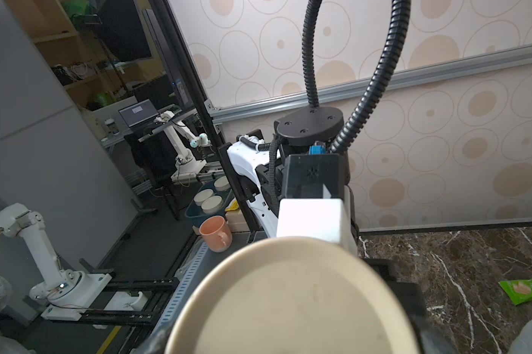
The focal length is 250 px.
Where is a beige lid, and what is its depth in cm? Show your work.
Location: (293, 337)
Edge pixels: (173, 327), (411, 327)
Span in the image = 411 − 173 = 238 px
True span ≈ 6.9 cm
Distance = focal length × true span / span in the image = 250 × 6.9 / 238 = 7.2 cm
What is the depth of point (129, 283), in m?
0.861
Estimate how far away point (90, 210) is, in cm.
224.2
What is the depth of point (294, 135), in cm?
20.3
